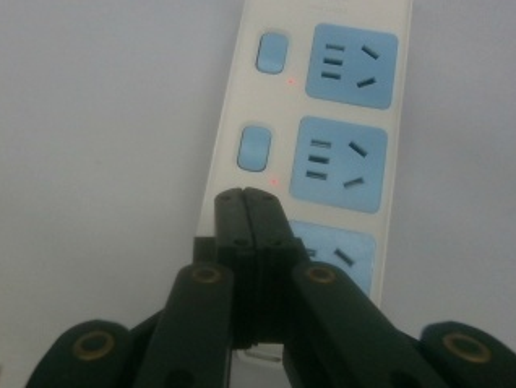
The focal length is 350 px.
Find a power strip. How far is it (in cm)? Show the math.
Location: (346, 151)
Edge pixels: (218, 130), (397, 151)
Span in pixels = sqrt((397 - 218)**2 + (151 - 130)**2) = 180 px
Actual span ~ 7.1 cm
Depth = focal length * actual span / span in pixels = 350 * 7.1 / 180 = 13.8 cm
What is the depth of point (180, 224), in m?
0.165
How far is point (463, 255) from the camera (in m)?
0.159
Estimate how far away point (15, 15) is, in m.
0.189
